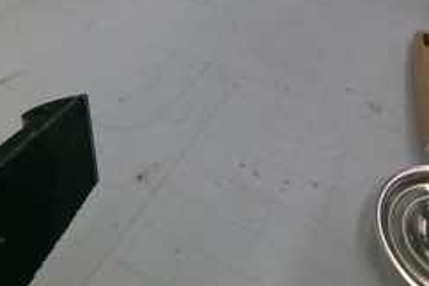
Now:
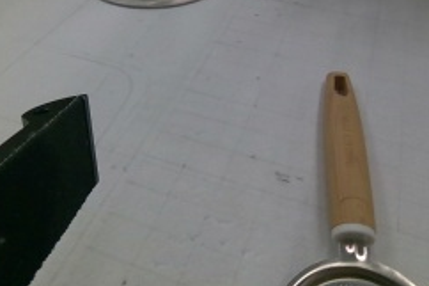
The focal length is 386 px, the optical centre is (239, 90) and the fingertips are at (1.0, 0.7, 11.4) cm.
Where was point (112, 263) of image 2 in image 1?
[230, 150]
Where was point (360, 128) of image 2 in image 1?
out of view
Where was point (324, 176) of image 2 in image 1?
[414, 111]
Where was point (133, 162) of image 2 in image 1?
[242, 80]
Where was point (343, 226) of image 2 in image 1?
out of view
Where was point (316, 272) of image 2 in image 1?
[410, 173]
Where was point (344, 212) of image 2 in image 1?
out of view
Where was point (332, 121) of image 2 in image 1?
[423, 66]
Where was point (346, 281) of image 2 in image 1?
out of view
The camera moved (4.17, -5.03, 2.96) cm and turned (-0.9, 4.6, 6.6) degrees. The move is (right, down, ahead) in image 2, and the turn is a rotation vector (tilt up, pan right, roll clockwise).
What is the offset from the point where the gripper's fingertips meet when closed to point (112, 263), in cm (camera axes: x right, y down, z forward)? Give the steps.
In image 1: (230, 150)
Lens distortion: small
With the camera's turn undone = (230, 150) rotated by (0.9, -4.6, -6.6) degrees = (206, 146)
Shift in y = 146 - 263 = -117 px
Pixels from centre = 146 - 90 = 56 px
Depth = (focal length * move down - pixels from centre * move ahead) / shift = (386 * (-5.03) - 56 * 2.96) / (-117) = (-1941.58 - 165.76) / (-117) = -2107.34 / (-117) = 18.0 cm
Right of the camera = (x - centre x) * depth / focal length = (112 - 239) * 18.0 / 386 = -5.9 cm
Down from the camera = (y - centre y) * depth / focal length = (263 - 90) * 18.0 / 386 = 8.1 cm
Offset = (right, down, depth) - fingertips = (-5.9, 8.1, 18.0) - (1.0, 0.7, 11.4) = (-6.9, 7.4, 6.6) cm
Would closing now pinch that exact spot? no
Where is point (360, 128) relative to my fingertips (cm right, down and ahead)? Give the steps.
In image 1: out of view, so can't triangulate
Estimated depth ≈ 22.5 cm
Right of the camera = (x - centre x) * depth / focal length = (360 - 239) * 22.5 / 386 = 7.1 cm
Down from the camera = (y - centre y) * depth / focal length = (128 - 90) * 22.5 / 386 = 2.2 cm
Offset = (right, down, depth) - fingertips = (7.1, 2.2, 22.5) - (1.0, 0.7, 11.4) = (6.1, 1.5, 11.1) cm
Would closing now pinch that exact spot? no
